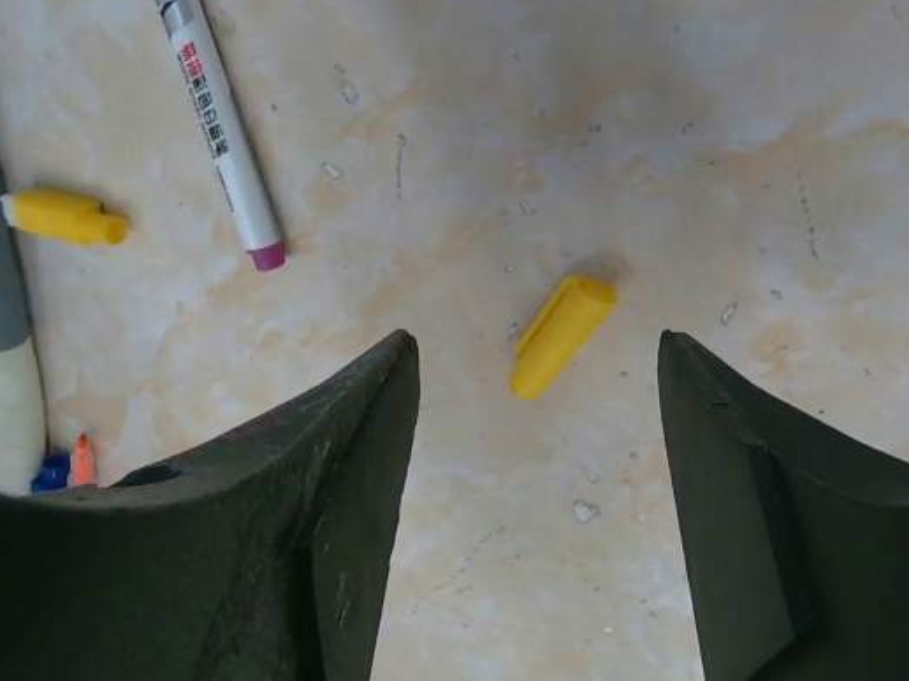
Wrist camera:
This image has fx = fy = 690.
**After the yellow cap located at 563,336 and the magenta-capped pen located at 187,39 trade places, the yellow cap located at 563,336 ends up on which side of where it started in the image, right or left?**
Left

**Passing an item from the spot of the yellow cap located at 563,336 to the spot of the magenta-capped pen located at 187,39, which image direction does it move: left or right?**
Left

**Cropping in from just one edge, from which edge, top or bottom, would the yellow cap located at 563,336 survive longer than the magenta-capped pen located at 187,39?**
Top

